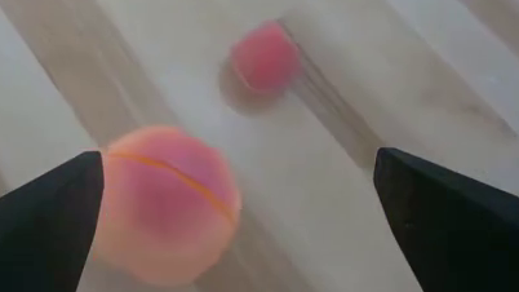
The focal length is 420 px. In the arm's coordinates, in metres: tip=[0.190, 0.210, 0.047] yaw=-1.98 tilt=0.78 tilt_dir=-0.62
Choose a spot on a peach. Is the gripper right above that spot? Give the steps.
Peach: pixel (171, 202)
Going straight down, the gripper lands at: (218, 182)
Gap right in the picture ≈ -0.015 m
Gap up in the picture ≈ -0.006 m
Picture right, in the arm's axes = (cos(yaw), sin(yaw)) = (cos(-1.98), sin(-1.98)) = (-0.398, -0.917)
Picture up, in the arm's axes = (-sin(yaw), cos(yaw)) = (0.917, -0.398)
Move = gap right × picture right + gap up × picture up = -0.015 × (-0.398, -0.917) + (-0.006) × (0.917, -0.398) = (0.000, 0.016) m
Goal = tip + move = (0.190, 0.210) + (0.000, 0.016) = (0.190, 0.226) m
Length of the move = √(0.000² + 0.016²) = 0.016 m
Lined up (within 0.02 m)? 0.016 < 0.02, so yes
